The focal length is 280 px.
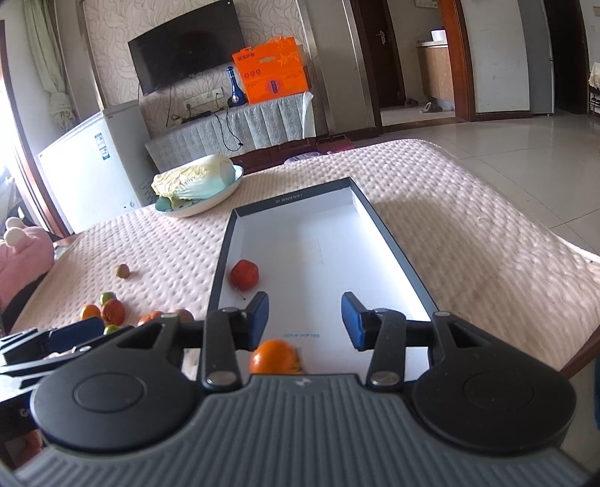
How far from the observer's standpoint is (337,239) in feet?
1.094

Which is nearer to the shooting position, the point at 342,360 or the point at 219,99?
the point at 342,360

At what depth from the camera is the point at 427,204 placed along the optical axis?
1.163ft

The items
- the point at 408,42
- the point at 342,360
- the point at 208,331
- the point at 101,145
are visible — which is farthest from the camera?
the point at 408,42

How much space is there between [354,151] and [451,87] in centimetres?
266.0

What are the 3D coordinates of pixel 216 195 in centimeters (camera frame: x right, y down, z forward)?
(-15.7, -6.3, 48.3)

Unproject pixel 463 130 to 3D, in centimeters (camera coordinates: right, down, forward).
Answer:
(137.7, -86.1, 200.8)

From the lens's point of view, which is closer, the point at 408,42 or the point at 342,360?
the point at 342,360

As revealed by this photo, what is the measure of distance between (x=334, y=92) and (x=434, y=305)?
83.51 inches

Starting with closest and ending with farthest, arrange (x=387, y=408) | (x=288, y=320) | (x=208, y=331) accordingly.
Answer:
(x=387, y=408), (x=208, y=331), (x=288, y=320)

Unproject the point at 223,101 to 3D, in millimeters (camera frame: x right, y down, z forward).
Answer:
(-638, -1015, 1967)

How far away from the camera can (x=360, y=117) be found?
2.086 metres

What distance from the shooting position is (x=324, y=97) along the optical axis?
1982 mm

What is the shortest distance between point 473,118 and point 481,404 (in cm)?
279.4

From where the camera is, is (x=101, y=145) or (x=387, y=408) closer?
(x=387, y=408)

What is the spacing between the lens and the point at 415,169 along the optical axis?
1.481 feet

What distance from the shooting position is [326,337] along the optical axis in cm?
22.2

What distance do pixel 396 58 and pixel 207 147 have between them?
2.582 meters

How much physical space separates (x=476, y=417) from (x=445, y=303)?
0.202 meters

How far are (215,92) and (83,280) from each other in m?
1.954

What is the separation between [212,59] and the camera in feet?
5.668

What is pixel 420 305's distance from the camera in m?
0.196

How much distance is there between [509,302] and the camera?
189 millimetres
